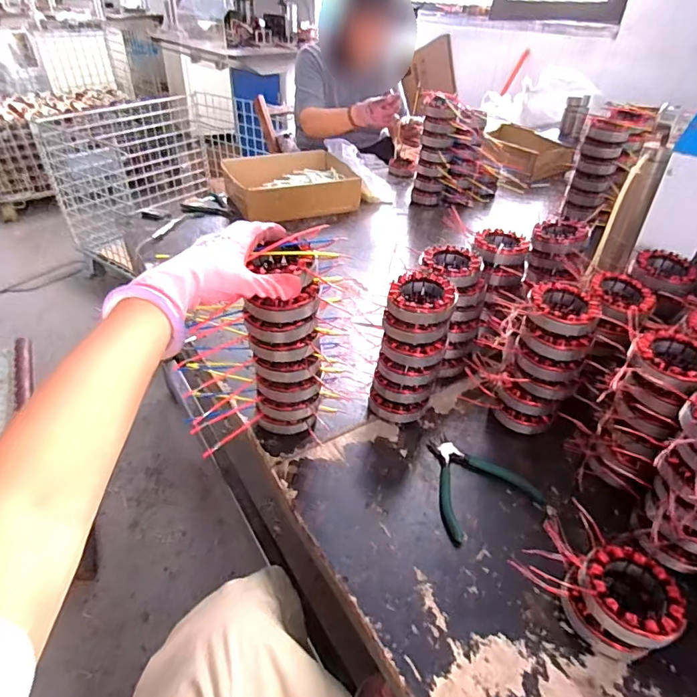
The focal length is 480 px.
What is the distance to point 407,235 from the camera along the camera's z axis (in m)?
1.38

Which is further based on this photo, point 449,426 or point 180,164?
point 180,164

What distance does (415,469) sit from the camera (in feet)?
2.02

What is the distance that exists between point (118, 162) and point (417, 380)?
1.96 m

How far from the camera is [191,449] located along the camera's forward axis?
4.458ft

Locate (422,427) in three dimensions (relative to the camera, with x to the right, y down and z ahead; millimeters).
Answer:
(104, 112, 676)

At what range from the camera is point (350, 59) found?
1580mm

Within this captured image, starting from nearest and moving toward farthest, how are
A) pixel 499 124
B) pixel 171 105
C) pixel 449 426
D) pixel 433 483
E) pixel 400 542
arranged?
1. pixel 400 542
2. pixel 433 483
3. pixel 449 426
4. pixel 499 124
5. pixel 171 105

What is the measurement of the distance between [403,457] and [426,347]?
0.15 m

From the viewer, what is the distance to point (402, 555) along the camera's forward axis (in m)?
0.53

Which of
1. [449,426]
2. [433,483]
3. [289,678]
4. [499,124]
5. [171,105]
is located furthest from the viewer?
[171,105]

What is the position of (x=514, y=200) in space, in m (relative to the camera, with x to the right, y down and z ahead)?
(0.513, -0.459, 1.481)

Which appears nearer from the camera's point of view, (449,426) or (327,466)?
(327,466)

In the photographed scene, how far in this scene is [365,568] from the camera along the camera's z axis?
0.51 m

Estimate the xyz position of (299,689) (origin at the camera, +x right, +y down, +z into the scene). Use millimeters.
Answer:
(-49, 337, 473)

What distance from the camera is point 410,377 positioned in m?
0.64

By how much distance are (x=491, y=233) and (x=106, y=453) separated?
0.64m

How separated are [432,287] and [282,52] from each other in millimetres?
2250

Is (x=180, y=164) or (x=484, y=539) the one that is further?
(x=180, y=164)

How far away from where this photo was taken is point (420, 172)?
1.29 metres

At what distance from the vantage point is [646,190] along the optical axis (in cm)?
76.6

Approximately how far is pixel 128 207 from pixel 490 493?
2.15 metres

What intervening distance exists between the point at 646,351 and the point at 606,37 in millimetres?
2037
